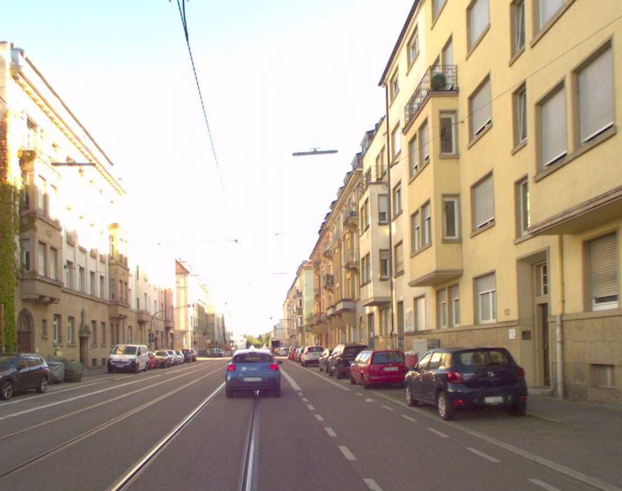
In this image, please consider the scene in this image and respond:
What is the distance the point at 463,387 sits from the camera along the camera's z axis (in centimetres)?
1078

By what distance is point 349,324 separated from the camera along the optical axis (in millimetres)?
42917

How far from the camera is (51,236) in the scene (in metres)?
29.2

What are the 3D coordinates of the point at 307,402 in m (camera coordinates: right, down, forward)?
(-0.14, 4.25, 14.21)

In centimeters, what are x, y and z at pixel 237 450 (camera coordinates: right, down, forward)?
(-110, 299, 750)

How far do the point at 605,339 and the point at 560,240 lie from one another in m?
2.92

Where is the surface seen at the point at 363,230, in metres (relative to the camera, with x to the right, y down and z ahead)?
(3.16, -0.73, 35.45)

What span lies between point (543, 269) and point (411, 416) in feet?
22.7

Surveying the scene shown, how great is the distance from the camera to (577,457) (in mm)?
7241

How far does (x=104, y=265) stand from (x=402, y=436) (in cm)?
3774

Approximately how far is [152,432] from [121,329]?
1541 inches

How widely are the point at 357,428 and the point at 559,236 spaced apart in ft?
25.4

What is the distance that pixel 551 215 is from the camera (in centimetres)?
1289

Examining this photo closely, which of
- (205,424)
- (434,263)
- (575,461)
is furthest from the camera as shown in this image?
(434,263)

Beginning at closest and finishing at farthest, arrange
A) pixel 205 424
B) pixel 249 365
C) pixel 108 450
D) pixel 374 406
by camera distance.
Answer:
pixel 108 450
pixel 205 424
pixel 374 406
pixel 249 365

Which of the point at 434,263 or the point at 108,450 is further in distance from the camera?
the point at 434,263

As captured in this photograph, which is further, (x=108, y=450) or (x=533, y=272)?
(x=533, y=272)

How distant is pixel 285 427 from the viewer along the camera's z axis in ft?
31.9

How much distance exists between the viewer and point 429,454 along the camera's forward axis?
739 centimetres

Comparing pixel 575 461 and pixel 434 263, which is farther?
pixel 434 263

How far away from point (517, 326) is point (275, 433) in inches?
381

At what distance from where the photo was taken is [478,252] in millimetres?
19405

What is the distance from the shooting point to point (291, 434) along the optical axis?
8943mm
